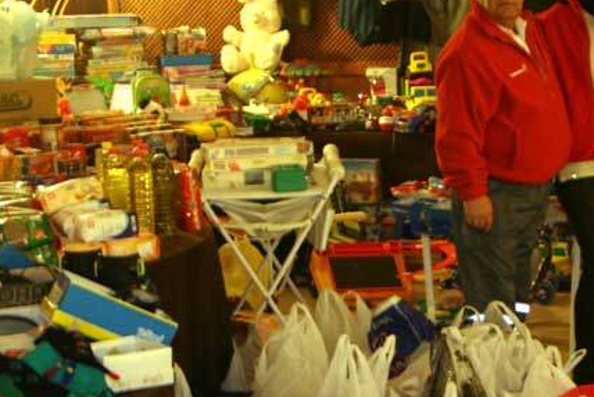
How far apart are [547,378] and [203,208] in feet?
6.06

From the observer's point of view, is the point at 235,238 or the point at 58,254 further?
the point at 235,238

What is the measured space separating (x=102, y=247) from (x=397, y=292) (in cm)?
270

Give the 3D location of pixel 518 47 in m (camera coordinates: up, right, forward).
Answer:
(0.47, 0.69, 4.29)

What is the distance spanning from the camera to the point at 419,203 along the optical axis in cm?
628

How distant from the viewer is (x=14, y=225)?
3255mm

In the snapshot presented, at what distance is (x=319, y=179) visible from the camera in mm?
5111

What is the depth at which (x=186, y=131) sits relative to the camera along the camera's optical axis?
6627 millimetres

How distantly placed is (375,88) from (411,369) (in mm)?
4185

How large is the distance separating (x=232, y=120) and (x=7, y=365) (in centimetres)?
529

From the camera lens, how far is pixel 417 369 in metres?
3.80

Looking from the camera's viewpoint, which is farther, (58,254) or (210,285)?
(210,285)

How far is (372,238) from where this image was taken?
23.1 ft

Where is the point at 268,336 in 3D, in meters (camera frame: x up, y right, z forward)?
(-0.44, -0.09, 4.40)

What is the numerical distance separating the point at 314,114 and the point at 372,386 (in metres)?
4.35

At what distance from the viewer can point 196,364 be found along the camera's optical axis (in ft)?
13.9

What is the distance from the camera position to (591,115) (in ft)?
14.6

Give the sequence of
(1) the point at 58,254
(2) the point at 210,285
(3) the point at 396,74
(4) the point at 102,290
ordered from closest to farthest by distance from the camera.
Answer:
(4) the point at 102,290
(1) the point at 58,254
(2) the point at 210,285
(3) the point at 396,74

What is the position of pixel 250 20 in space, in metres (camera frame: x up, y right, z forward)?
(1.06, -0.27, 8.34)

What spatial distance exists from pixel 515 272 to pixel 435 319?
25.8 inches

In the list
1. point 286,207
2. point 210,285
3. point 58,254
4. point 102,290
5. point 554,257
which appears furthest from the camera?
point 554,257

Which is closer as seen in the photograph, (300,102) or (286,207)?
(286,207)

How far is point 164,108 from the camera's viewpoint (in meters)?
7.21
